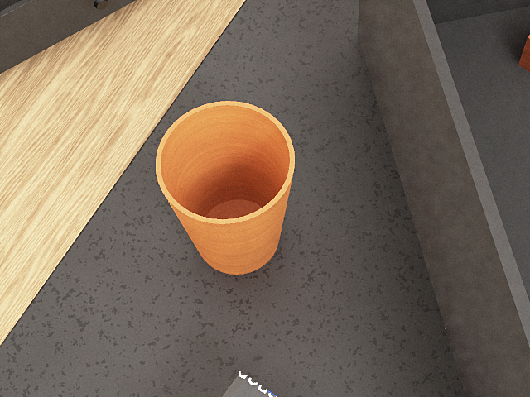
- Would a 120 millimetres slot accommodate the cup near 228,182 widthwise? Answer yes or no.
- Yes.
